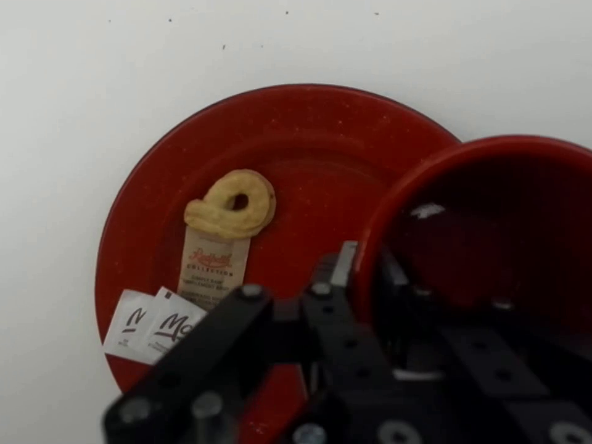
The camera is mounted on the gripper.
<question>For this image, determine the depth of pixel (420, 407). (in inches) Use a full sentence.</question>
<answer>In this image, the depth of pixel (420, 407) is roughly 3.1 in.</answer>
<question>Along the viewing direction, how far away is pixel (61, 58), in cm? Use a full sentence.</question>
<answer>In camera coordinates, pixel (61, 58) has a depth of 28.3 cm.</answer>
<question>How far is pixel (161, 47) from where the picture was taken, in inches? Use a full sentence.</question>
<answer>The distance from the camera to pixel (161, 47) is 11.0 in.</answer>
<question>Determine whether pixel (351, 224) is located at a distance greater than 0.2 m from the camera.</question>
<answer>Yep</answer>
